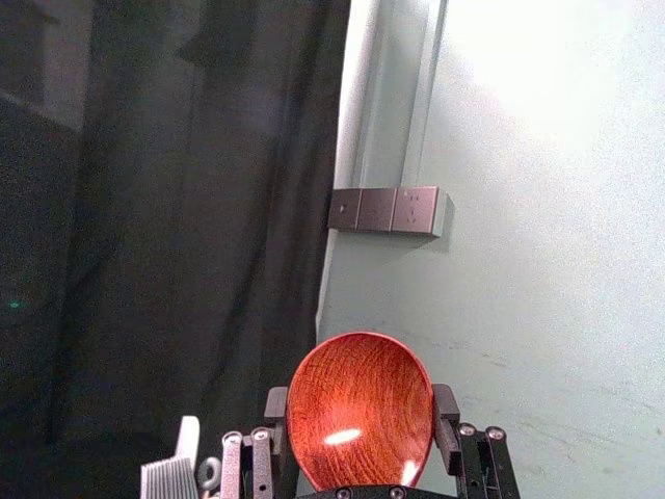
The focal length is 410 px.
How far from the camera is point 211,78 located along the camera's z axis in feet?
2.623

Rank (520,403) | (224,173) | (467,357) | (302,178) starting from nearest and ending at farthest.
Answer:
(520,403), (467,357), (224,173), (302,178)

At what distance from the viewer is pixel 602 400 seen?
55.8 cm

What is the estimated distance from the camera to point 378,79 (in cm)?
89.6

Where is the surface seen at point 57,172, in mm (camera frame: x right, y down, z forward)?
(-445, -127, 658)

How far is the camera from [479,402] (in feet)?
2.198

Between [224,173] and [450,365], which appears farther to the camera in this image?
[224,173]

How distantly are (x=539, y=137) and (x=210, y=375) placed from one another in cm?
76.4

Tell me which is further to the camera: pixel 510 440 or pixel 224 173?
pixel 224 173

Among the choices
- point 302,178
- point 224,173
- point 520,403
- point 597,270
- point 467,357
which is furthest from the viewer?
point 302,178

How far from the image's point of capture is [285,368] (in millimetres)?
893

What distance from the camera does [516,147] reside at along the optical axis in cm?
67.7

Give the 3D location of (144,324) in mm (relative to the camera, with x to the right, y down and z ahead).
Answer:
(-356, 142, 776)

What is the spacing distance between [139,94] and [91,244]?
281 millimetres

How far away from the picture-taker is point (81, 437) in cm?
73.0

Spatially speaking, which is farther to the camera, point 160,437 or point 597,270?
point 160,437

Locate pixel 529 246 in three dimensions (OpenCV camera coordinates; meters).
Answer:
(0.314, -0.006, 0.647)

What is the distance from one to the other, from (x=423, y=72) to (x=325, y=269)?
1.514 feet

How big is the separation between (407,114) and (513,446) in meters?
0.627

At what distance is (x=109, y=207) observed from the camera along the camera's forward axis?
720 mm

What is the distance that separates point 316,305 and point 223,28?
1.966 feet

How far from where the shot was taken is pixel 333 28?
91.8 cm

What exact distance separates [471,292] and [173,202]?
22.62 inches
